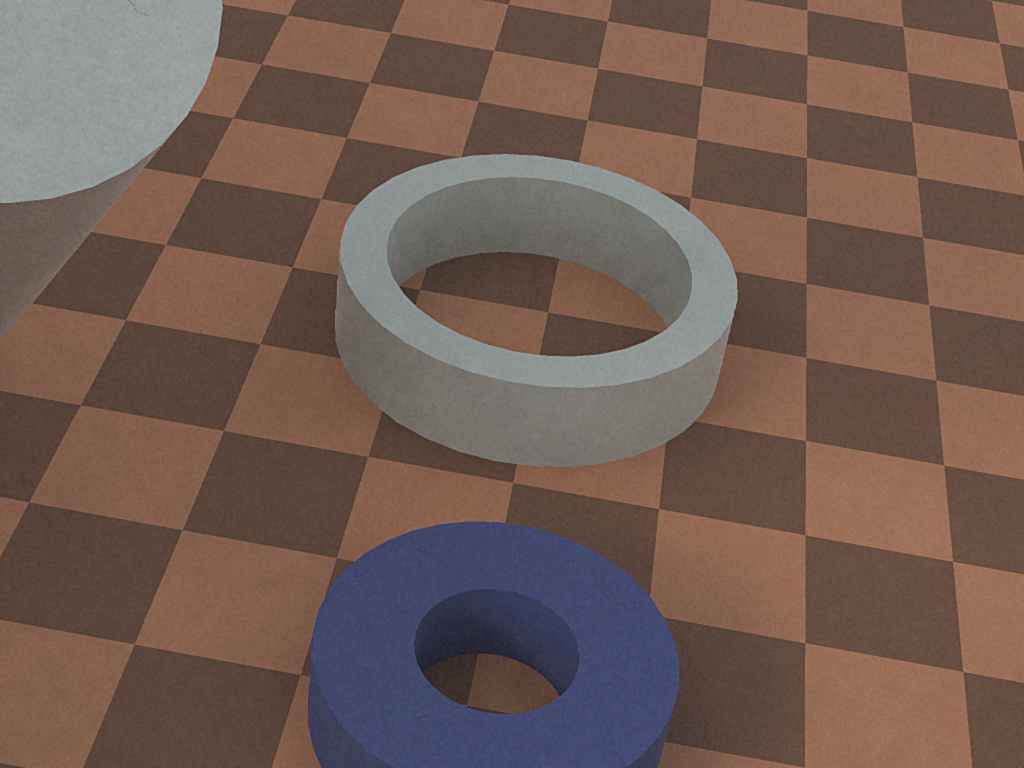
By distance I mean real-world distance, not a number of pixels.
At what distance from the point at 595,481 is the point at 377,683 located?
3.83 inches

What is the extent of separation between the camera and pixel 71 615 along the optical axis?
0.353 metres

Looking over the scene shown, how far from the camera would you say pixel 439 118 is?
523 millimetres

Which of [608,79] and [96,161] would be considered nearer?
[96,161]

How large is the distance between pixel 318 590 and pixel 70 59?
0.161m

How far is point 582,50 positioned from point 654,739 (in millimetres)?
302

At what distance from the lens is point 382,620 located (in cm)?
33.6

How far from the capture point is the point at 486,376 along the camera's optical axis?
1.280 ft

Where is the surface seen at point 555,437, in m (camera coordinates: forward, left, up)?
(0.400, -0.010, -0.012)

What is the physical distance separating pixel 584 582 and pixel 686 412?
0.079 metres

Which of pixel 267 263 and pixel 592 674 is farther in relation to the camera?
pixel 267 263

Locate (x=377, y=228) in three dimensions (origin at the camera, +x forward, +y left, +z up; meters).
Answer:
(0.431, 0.033, 0.039)

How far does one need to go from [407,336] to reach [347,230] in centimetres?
4.4

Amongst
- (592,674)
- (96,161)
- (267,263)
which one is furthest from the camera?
(267,263)

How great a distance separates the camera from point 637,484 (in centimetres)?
40.4

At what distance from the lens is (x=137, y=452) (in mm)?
393

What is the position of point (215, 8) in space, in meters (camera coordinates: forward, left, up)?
(0.243, 0.042, 0.053)

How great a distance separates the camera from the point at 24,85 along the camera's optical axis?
22.8cm

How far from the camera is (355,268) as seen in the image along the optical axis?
416mm

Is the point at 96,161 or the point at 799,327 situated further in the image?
the point at 799,327

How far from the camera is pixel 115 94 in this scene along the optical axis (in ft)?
0.767

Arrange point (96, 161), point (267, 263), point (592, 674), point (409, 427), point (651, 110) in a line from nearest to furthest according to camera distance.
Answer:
point (96, 161)
point (592, 674)
point (409, 427)
point (267, 263)
point (651, 110)

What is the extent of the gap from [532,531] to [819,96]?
25.5cm
